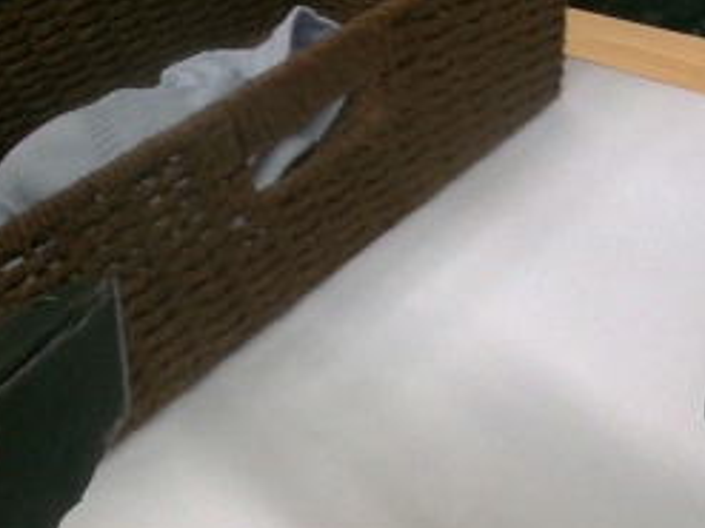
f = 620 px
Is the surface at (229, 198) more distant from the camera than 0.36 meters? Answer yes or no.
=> no
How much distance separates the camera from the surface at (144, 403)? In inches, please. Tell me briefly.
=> In camera coordinates, the surface at (144, 403) has a depth of 10.7 inches.
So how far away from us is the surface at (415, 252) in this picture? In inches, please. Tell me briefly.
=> The surface at (415, 252) appears at a camera distance of 12.9 inches.
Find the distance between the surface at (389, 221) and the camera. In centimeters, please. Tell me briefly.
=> The surface at (389, 221) appears at a camera distance of 33.5 centimeters.
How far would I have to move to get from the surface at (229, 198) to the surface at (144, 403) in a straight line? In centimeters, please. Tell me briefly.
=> Going straight from the surface at (229, 198) to the surface at (144, 403) covers 9.9 centimeters.
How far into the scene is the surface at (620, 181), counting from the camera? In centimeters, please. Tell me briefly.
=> From where the picture was taken, the surface at (620, 181) is about 33.8 centimeters away.
